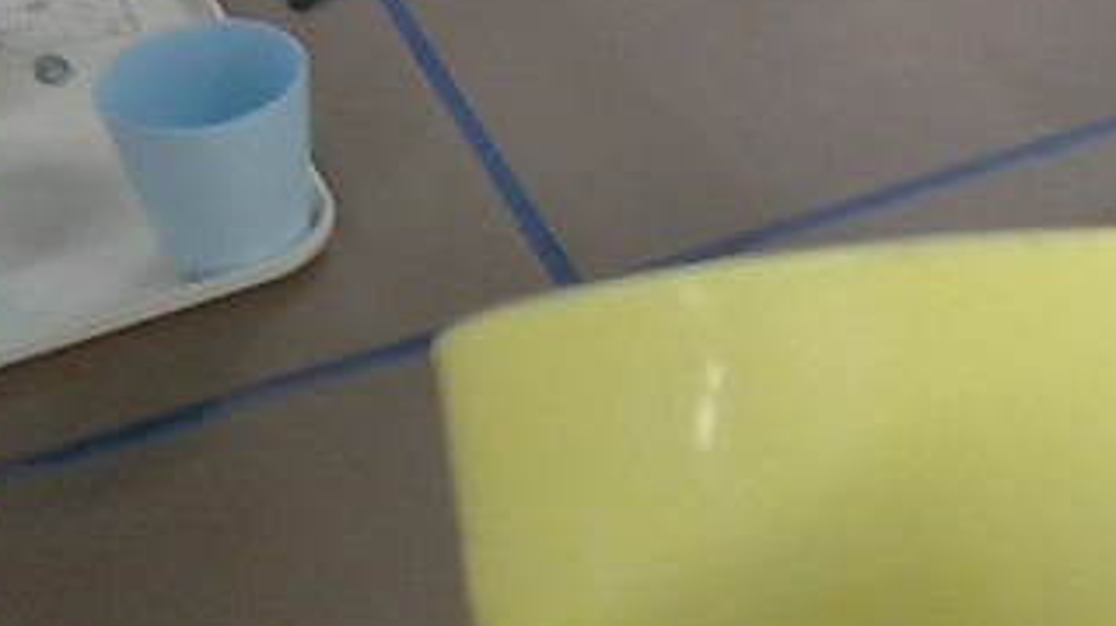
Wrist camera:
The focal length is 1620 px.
1. If this photo were rotated a quarter turn anticlockwise, which part would the pale blue cup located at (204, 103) end up in, top or bottom?
1: bottom
2: top
1
2. To move the pale blue cup closer to the middle of the picture, which way would it have to go, right or left?
1: right
2: left
1
